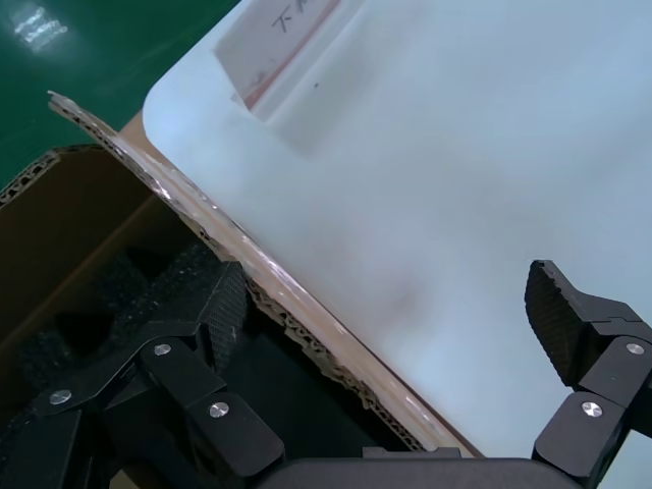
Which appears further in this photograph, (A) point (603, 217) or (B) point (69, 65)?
(B) point (69, 65)

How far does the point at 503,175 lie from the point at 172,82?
0.299 metres

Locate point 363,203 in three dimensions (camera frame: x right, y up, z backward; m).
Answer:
(0.032, 0.035, -0.380)

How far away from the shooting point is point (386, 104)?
1.280 feet

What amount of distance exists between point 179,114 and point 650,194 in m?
0.423

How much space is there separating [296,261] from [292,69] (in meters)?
0.166

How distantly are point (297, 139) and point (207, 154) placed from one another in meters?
0.078

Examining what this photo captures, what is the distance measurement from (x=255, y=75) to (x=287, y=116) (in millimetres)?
43

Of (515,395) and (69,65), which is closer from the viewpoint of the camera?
(515,395)

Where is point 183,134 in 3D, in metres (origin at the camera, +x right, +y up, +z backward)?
(-0.120, 0.093, -0.384)

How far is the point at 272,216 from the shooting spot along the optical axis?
1.245 feet

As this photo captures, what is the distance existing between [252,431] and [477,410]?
0.326m

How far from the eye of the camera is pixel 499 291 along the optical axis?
1.229 ft

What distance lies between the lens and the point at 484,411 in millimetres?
359

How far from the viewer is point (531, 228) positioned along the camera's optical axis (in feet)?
1.250

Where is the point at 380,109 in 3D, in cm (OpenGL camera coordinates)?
(4.8, 11.9, -39.0)

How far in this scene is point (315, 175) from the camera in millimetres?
383

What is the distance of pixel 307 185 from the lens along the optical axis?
1.252 feet

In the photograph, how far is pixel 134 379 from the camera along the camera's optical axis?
0.106 metres

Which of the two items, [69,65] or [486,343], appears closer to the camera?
[486,343]

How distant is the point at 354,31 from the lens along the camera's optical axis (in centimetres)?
40.0
